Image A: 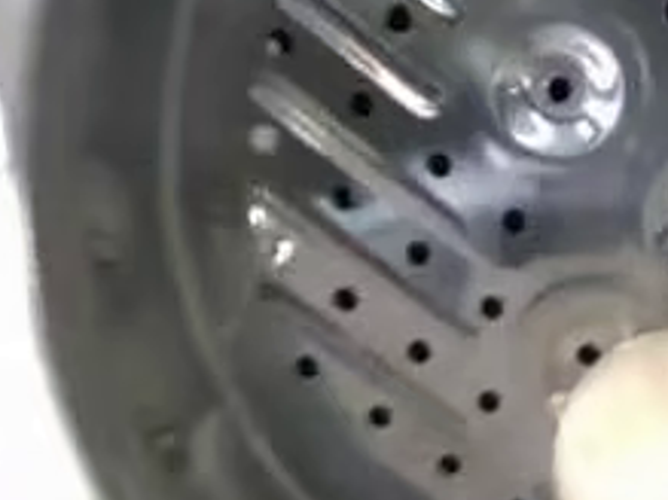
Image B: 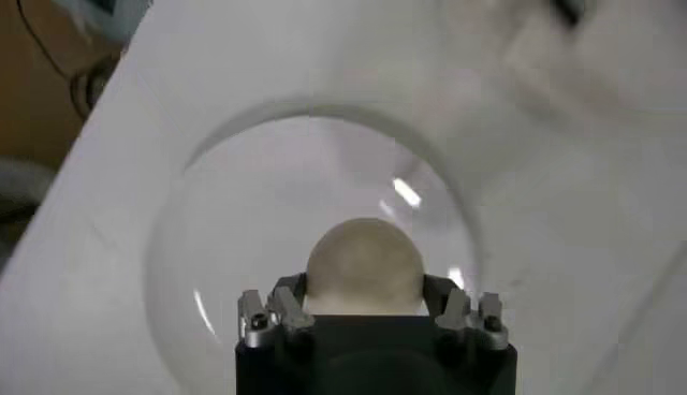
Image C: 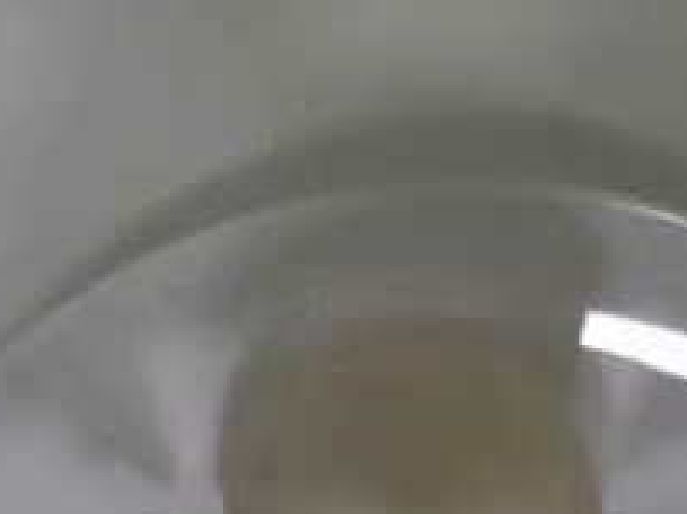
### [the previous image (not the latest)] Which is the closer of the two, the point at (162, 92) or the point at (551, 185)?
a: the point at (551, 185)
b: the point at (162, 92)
b

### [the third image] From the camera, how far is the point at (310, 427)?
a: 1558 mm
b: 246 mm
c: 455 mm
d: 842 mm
b

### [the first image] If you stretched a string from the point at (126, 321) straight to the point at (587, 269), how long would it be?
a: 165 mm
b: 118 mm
b

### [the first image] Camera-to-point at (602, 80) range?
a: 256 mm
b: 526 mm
a

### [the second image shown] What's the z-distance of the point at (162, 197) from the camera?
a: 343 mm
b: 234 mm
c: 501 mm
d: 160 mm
a

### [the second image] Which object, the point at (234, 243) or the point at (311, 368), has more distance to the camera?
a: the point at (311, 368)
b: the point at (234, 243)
b

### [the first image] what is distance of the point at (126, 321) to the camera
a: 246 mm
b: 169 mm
a

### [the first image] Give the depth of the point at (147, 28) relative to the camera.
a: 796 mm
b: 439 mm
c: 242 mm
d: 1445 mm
c

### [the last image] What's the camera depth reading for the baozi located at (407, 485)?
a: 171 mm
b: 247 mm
b

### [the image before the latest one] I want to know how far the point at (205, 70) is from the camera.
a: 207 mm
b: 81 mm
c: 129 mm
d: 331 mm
d

